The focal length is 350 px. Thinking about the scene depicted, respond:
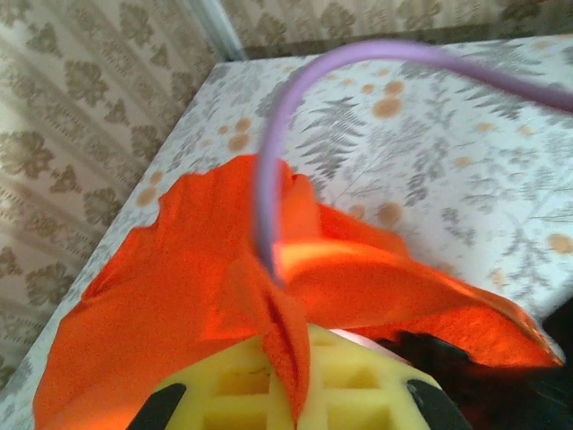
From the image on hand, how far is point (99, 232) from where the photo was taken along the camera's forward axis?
1.908 ft

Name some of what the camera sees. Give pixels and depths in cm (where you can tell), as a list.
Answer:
- purple cable [269,179]
- t-shirt [161,296]: 34.7 cm

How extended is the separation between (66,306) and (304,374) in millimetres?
573

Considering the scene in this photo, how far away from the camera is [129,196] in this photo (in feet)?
2.030

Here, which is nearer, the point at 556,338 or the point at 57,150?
the point at 556,338

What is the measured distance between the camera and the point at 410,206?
1.321 ft

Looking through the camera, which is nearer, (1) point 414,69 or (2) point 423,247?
(2) point 423,247

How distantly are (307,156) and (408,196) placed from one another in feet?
0.524

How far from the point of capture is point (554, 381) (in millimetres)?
116

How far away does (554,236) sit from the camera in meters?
0.332

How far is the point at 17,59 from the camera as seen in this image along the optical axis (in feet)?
1.481

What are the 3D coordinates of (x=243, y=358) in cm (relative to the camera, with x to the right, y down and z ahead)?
(-1.0, 3.0, 7.3)

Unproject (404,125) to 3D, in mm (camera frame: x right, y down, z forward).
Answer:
(154, -121, 468)

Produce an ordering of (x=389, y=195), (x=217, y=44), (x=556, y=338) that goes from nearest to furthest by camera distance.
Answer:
(x=556, y=338) → (x=389, y=195) → (x=217, y=44)

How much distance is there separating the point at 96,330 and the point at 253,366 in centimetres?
35.3

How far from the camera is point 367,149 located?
0.470 m

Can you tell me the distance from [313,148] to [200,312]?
0.290m

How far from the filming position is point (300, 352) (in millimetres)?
74
